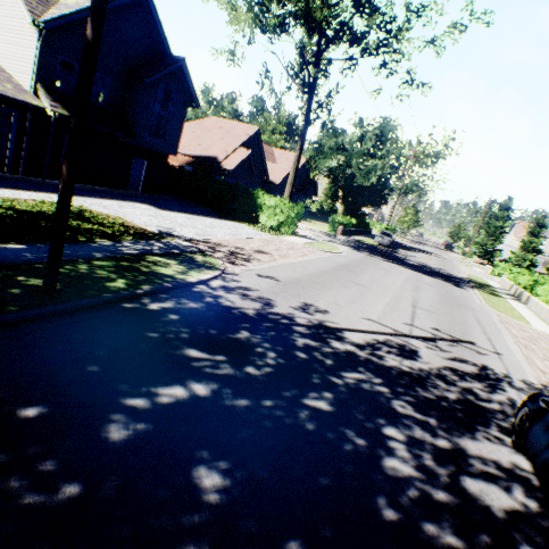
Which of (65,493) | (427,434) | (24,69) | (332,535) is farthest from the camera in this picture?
(24,69)

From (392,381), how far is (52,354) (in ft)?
20.4

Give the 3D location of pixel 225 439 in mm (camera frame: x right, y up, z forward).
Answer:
(-613, -2027, 4563)

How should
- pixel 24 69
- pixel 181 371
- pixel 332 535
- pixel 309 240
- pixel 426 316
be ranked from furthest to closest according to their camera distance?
pixel 309 240 > pixel 24 69 > pixel 426 316 > pixel 181 371 > pixel 332 535

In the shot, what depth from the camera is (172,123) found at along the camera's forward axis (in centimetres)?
2467

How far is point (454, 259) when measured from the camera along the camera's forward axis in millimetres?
56626

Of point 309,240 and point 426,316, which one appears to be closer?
point 426,316

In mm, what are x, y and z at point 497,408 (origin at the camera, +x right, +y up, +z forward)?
(4670, -2804, 7908)

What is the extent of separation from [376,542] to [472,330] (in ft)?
40.2

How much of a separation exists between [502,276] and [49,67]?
1606 inches

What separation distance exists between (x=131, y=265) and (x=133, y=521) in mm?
7029

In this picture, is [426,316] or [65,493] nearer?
[65,493]

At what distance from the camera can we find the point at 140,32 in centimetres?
2022

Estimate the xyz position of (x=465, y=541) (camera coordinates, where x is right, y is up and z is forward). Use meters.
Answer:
(2.11, -2.96, 4.22)

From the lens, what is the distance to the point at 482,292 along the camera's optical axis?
1022 inches

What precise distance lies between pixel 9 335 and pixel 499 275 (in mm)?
53700

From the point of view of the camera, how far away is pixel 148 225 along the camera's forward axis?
15.2m

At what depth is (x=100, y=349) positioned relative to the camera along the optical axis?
5.58 metres

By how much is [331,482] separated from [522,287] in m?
33.0

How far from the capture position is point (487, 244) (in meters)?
63.0

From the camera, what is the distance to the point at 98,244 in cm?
1022

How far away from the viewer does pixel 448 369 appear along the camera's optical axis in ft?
30.3

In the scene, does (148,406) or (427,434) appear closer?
(148,406)
